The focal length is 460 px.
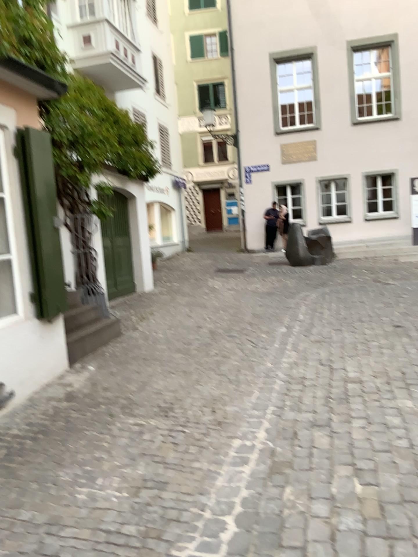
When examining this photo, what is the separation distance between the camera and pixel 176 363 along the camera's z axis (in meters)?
4.67

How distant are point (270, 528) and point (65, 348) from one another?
3015 mm

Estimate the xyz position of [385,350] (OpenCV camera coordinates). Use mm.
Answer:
(1766, 740, 4676)

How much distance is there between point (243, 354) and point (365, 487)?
2.51m

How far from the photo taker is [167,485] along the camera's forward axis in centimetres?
263

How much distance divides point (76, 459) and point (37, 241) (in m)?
2.06

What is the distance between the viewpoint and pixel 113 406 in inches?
145

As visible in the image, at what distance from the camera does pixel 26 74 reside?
4.00 m

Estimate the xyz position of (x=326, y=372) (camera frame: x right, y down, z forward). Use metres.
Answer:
(1.07, 0.87, 4.25)

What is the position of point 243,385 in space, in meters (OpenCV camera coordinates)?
(0.30, 0.95, 4.09)

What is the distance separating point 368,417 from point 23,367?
2.78m

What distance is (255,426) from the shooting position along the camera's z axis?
3297 mm

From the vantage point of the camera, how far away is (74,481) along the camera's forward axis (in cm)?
269

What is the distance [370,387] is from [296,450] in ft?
3.93

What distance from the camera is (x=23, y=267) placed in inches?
162

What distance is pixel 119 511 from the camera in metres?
2.41

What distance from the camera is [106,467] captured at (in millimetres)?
2818

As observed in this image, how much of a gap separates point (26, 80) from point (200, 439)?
3287 mm
